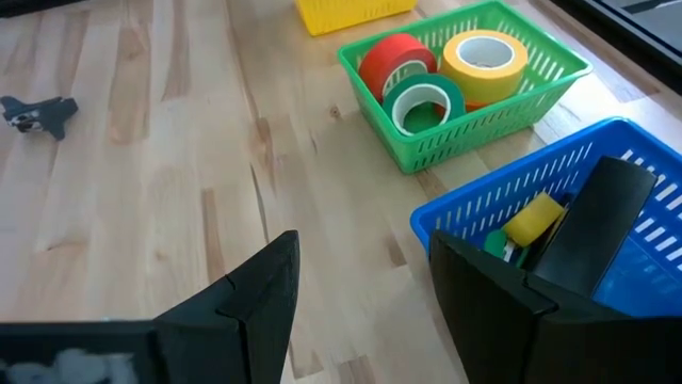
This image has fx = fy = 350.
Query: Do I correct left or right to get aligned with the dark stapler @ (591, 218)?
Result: To bring the tool in line with the dark stapler @ (591, 218), nudge it right.
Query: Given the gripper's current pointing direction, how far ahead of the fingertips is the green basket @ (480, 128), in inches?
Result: Looking down the gripper's axis, the fingertips are behind the green basket @ (480, 128) by 5.9 inches.
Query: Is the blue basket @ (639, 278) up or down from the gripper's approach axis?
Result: In the gripper's own frame, pointing straight at the blue basket @ (639, 278) requires the gripper to move down.
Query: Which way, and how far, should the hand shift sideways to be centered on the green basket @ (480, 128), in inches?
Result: Measured sideways from the fingers, the position of the green basket @ (480, 128) is 3.5 inches right.
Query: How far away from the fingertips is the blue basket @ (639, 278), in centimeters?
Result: The blue basket @ (639, 278) sits 19.8 centimeters from the gripper's fingertips.
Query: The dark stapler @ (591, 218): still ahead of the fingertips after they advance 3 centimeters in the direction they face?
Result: Yep
